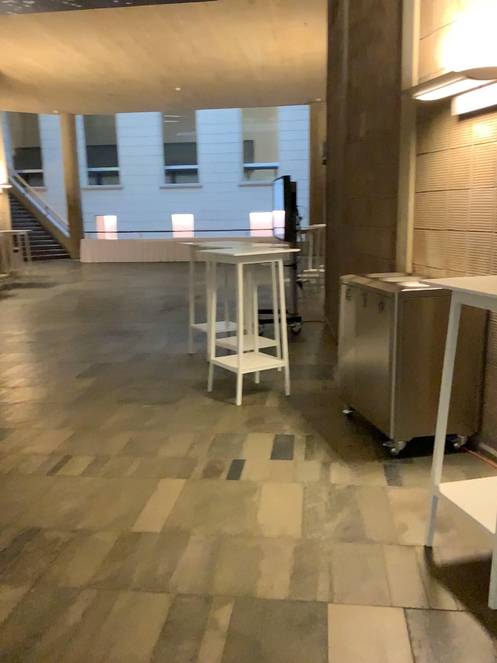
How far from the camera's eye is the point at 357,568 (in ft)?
8.47

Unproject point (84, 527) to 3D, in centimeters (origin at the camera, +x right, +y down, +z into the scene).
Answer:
(-78, 93, 293)

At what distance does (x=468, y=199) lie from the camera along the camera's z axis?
3.77 m

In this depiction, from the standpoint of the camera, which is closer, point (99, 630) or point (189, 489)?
point (99, 630)

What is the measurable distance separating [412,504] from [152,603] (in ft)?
4.66

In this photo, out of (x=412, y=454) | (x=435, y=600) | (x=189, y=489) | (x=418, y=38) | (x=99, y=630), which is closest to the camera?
(x=99, y=630)

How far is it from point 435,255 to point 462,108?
93cm

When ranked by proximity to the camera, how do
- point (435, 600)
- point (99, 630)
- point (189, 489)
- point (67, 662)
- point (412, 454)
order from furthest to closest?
1. point (412, 454)
2. point (189, 489)
3. point (435, 600)
4. point (99, 630)
5. point (67, 662)

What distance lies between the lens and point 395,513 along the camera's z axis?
3032 mm

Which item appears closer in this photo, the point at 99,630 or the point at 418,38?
the point at 99,630

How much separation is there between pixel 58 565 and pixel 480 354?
8.45ft

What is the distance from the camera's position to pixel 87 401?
16.0 feet

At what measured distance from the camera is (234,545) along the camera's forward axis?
2777 mm

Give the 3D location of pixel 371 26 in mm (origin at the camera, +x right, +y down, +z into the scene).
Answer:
(967, -2391, 4928)

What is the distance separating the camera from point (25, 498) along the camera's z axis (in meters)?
3.24

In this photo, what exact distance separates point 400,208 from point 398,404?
1.65m

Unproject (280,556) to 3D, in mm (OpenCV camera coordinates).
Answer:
(140, 974, 2681)

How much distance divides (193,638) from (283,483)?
132 cm

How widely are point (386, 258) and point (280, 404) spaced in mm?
1425

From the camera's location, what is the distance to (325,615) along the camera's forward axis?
2.28 metres

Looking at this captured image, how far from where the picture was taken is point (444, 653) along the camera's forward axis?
2084mm

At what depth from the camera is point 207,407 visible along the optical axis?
15.6 feet

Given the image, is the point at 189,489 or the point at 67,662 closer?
the point at 67,662
